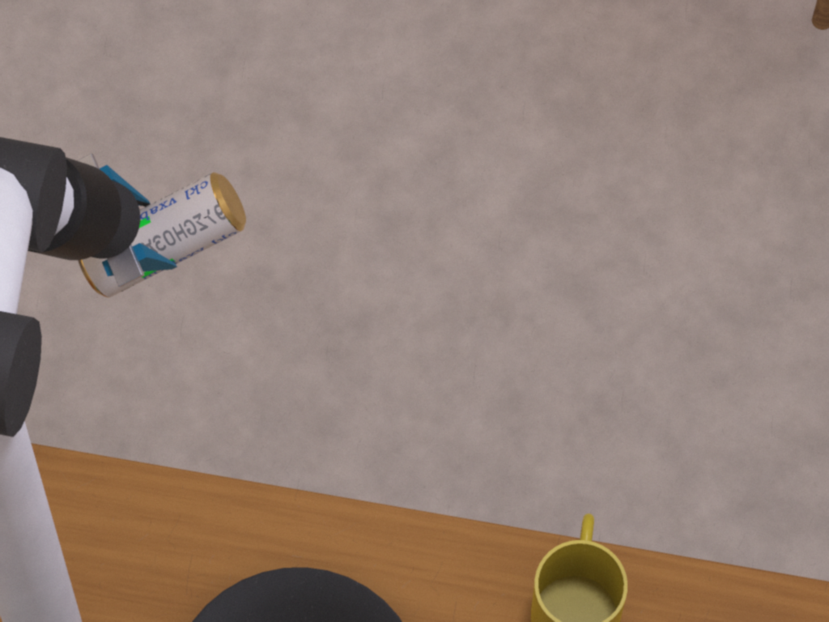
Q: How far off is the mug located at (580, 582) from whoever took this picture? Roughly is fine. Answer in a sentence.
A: The distance between the lens and the mug located at (580, 582) is 219 cm.
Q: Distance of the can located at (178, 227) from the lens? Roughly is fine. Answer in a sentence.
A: From where the picture was taken, the can located at (178, 227) is about 199 cm away.
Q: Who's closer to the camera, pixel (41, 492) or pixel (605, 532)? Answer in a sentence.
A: Of pixel (605, 532) and pixel (41, 492), the one nearer the lens is pixel (41, 492).
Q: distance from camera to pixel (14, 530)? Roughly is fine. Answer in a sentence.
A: The distance between the lens and pixel (14, 530) is 164 cm.
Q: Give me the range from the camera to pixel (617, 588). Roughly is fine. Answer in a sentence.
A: The depth of pixel (617, 588) is 214 cm.
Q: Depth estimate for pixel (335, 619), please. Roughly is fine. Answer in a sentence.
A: Looking through the camera, pixel (335, 619) is about 217 cm away.
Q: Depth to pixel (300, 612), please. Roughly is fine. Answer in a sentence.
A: The estimated depth of pixel (300, 612) from the camera is 217 cm.
